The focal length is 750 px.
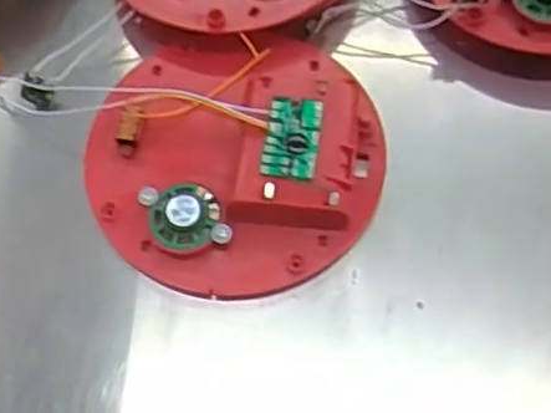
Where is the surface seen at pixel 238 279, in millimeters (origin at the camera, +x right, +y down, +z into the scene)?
(-15, 29, 296)

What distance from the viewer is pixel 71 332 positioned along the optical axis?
1.785 ft

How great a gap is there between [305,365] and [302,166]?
0.08 meters

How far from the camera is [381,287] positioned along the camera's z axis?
296 millimetres

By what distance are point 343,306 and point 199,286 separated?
0.187ft

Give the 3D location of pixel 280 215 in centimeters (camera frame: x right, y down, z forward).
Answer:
(0.2, 0.4, 29.1)

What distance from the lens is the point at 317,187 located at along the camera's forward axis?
292 mm

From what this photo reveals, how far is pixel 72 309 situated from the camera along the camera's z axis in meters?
0.55

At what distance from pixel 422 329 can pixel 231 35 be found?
15.2 cm

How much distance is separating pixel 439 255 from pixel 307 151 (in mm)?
67

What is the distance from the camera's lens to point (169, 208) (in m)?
0.30

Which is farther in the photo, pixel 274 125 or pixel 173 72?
pixel 173 72

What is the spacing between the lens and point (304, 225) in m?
0.29

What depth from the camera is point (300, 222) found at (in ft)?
0.96

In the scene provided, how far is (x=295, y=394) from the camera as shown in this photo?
291mm

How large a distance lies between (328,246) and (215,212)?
0.05 m

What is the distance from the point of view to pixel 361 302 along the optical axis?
0.29 meters

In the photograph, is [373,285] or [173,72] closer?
[373,285]

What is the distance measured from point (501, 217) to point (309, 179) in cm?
8.1

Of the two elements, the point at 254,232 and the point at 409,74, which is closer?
the point at 254,232

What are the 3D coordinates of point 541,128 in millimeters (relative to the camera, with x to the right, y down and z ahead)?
(116, -34, 328)
